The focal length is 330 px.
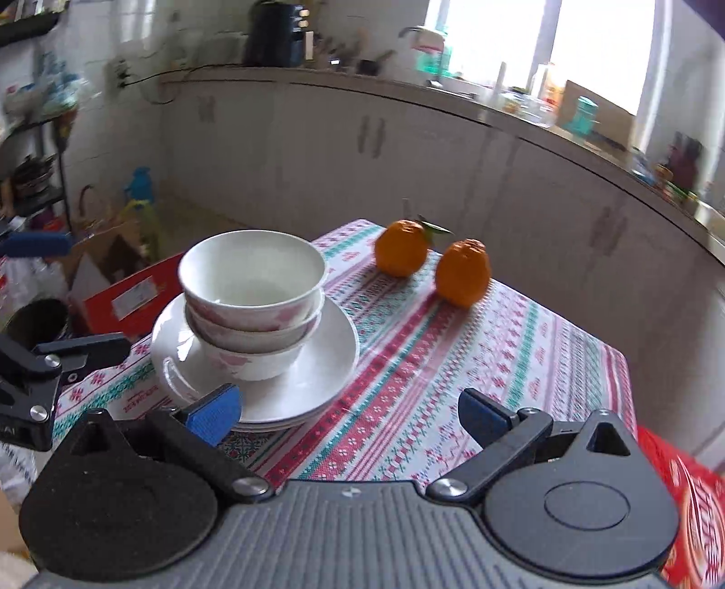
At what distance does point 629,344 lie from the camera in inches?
35.76

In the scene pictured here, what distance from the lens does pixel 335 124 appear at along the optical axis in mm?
1070

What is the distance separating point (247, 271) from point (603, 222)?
3.412ft

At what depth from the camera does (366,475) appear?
0.809ft

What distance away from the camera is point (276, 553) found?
3.9 centimetres

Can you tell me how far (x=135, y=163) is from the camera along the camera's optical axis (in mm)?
1392

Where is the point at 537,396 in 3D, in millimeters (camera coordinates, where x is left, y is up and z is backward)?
(-220, -101, -348)

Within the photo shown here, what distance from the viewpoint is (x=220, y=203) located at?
5.016ft

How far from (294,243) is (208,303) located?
0.340 feet

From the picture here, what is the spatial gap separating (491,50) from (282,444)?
1708 mm

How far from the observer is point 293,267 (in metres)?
0.275

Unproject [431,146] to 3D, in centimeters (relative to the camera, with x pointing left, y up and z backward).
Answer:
(-25.6, 52.7, -96.7)

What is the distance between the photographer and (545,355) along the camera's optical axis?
1.352ft

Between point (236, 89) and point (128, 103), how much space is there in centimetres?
62.5

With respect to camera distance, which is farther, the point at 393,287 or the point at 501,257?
the point at 501,257

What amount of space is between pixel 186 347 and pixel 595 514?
12.69 inches

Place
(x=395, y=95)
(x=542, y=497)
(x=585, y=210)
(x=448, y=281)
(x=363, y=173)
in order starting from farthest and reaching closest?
(x=363, y=173) > (x=395, y=95) > (x=585, y=210) > (x=448, y=281) > (x=542, y=497)

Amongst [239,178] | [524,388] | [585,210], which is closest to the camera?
[524,388]

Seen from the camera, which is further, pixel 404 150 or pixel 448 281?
pixel 404 150

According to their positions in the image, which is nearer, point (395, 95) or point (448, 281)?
point (448, 281)

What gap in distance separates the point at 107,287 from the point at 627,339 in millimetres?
1611

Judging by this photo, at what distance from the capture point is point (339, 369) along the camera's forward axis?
11.53 inches

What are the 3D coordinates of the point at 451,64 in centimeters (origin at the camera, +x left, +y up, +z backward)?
(-46.7, 114.8, -121.0)
